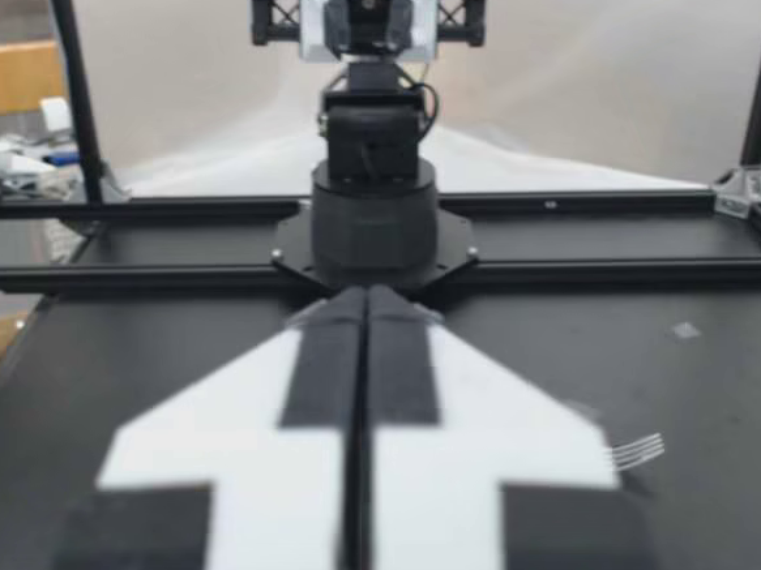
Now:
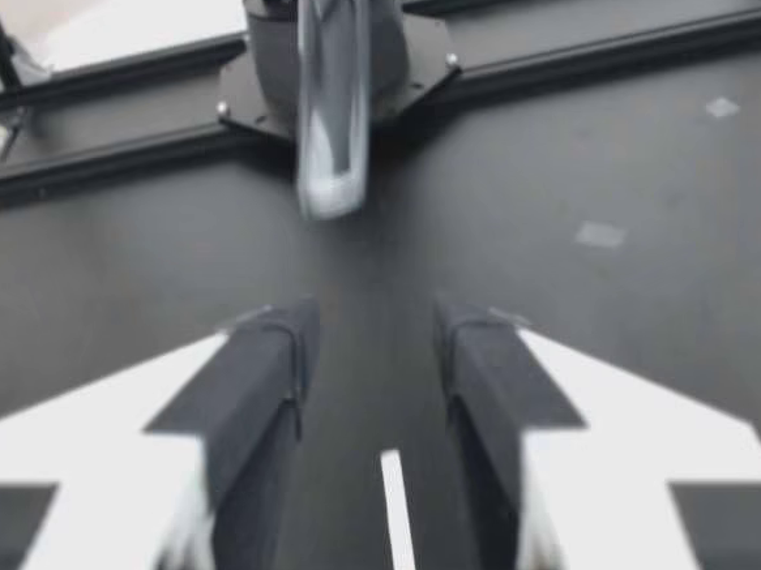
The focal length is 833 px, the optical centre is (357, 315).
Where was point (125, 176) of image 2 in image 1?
[182, 293]
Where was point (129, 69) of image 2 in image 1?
[197, 207]
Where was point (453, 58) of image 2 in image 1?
[473, 250]
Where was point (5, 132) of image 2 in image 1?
[78, 237]
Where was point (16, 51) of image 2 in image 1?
[105, 174]
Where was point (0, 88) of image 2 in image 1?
[84, 200]
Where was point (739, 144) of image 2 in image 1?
[697, 361]
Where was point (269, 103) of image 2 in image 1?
[316, 258]
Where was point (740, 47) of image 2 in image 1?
[709, 286]
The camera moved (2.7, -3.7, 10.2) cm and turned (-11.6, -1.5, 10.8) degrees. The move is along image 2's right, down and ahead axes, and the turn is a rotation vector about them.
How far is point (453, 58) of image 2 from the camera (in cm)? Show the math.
Match in image 1: (473, 250)
Lens distortion: small
With the camera's turn undone = (473, 250) rotated by (11.6, 1.5, -10.8) degrees = (469, 52)
Parallax in x = 469 - 453 = 16 px
Pixels from centre = 469 - 357 = 112 px
Depth = (focal length × move right - pixels from centre × move ahead) / parallax = (833 × 2.7 - 112 × 10.2) / 16 = (2249.1 - 1142.4) / 16 = 1106.7 / 16 = 69.2 cm
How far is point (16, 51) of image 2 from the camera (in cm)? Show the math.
Match in image 1: (105, 174)
Lens distortion: small
With the camera's turn undone = (105, 174) rotated by (11.6, 1.5, -10.8) degrees = (77, 46)
Parallax in x = 77 - 16 = 61 px
Pixels from centre = 77 - 357 = -280 px
Depth = (focal length × move right - pixels from centre × move ahead) / parallax = (833 × 2.7 - (-280) × 10.2) / 61 = (2249.1 - (-2856)) / 61 = 5105.1 / 61 = 83.7 cm
